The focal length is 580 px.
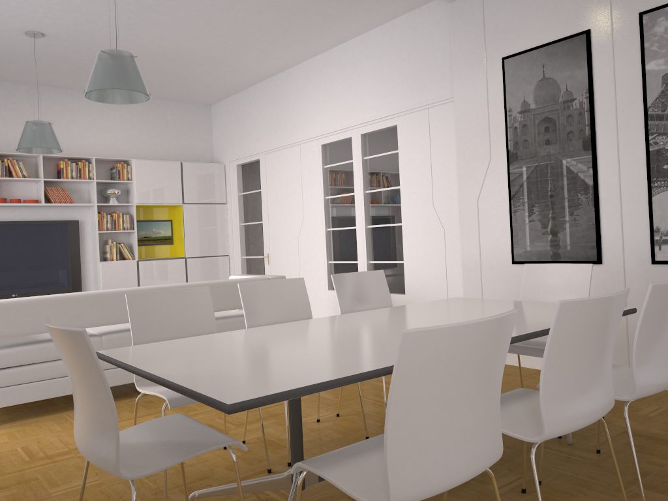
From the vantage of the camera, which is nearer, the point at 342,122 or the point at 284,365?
the point at 284,365

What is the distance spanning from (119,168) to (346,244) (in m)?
3.65

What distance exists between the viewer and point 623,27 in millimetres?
4181

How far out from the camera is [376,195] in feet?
21.7

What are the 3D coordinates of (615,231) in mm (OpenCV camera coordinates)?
(2080, -53, 4274)

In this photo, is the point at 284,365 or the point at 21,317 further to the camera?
the point at 21,317

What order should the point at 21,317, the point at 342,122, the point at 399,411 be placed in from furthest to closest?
the point at 342,122 > the point at 21,317 > the point at 399,411

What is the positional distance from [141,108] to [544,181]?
645 cm

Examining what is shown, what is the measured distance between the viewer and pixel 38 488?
2858 millimetres

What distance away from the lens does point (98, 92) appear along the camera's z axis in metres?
4.22

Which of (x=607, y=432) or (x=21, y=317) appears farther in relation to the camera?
(x=21, y=317)

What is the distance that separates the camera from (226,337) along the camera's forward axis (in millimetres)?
2713

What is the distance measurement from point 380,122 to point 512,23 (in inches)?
75.3

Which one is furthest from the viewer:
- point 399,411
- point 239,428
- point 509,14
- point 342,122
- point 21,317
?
point 342,122

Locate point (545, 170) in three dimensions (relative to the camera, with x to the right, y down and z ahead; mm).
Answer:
(1714, -549, 4682)

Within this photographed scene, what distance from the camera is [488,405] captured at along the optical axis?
5.54 ft

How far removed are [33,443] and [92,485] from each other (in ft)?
3.07

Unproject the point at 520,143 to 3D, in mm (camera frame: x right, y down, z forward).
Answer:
(1568, -793, 4852)

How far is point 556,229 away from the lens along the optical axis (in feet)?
15.2

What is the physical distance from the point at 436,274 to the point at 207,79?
175 inches

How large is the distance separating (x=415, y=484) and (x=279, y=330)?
146cm

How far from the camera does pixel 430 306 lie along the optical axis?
3548mm

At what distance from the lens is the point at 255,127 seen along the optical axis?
28.0 ft
